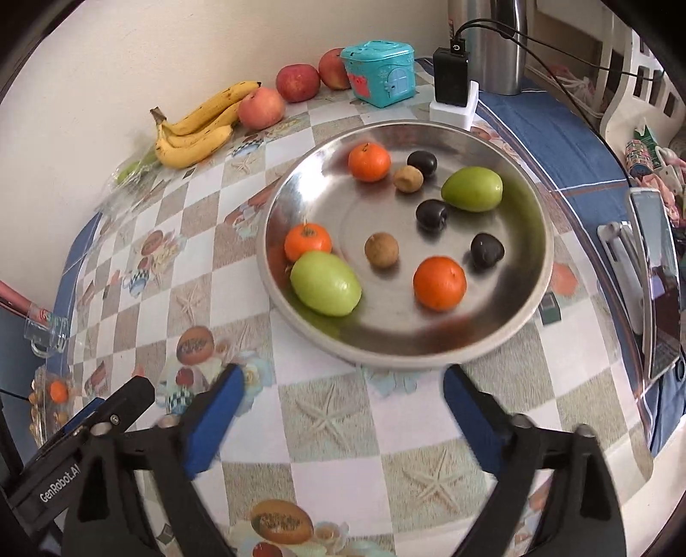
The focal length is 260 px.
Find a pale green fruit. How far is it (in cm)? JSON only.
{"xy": [322, 279], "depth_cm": 16.7}
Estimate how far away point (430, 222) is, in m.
0.19
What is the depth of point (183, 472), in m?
0.05
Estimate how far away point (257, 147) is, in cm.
30.9
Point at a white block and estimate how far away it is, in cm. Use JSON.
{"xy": [461, 117], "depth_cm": 21.8}
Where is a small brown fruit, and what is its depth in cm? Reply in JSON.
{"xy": [382, 250], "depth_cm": 18.2}
